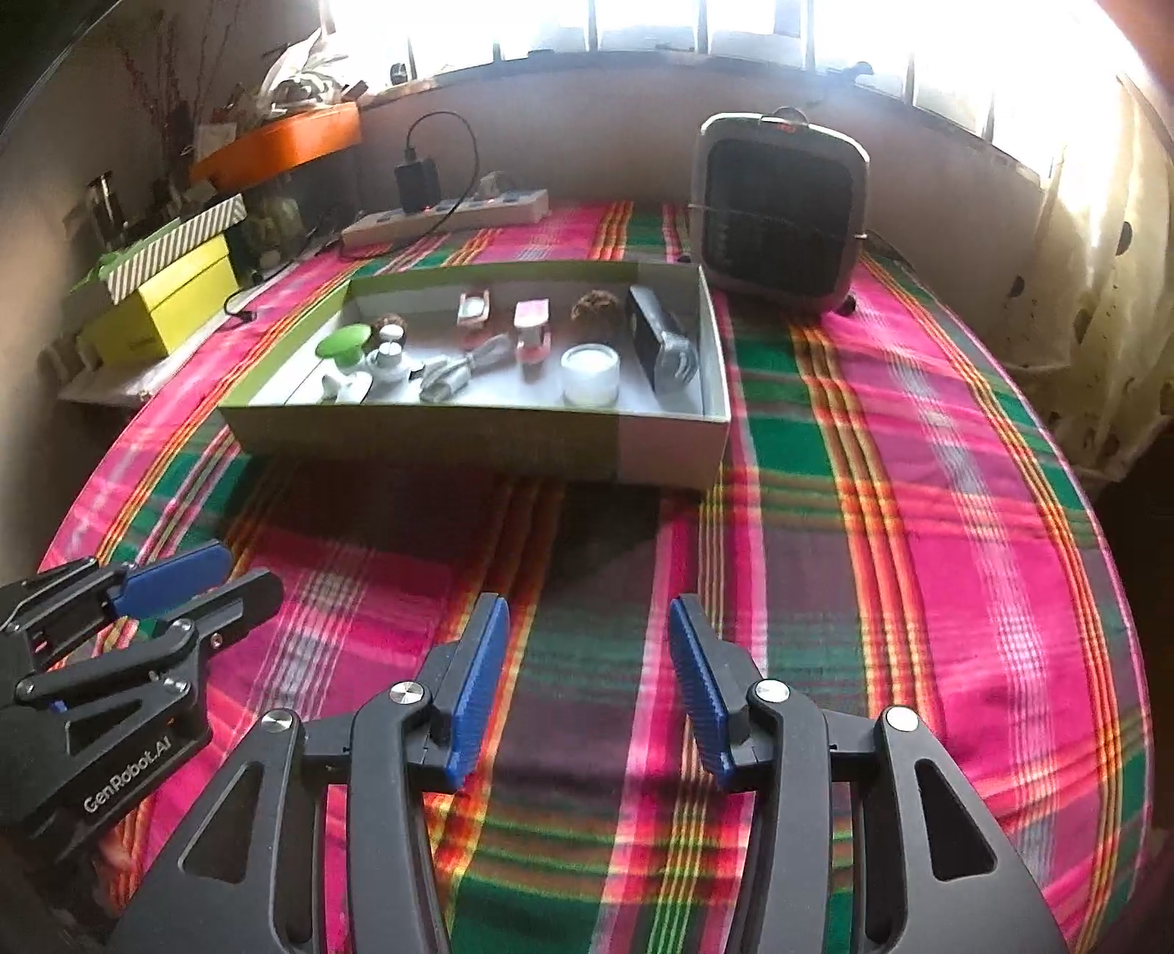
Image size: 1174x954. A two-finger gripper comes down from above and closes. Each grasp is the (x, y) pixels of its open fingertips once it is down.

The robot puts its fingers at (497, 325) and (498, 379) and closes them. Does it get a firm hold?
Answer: No

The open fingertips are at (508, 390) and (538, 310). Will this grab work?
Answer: Yes

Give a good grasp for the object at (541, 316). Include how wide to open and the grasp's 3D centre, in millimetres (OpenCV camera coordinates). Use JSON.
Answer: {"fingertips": [[498, 347], [570, 348]], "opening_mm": 40, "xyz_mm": [-27, -78, 233]}

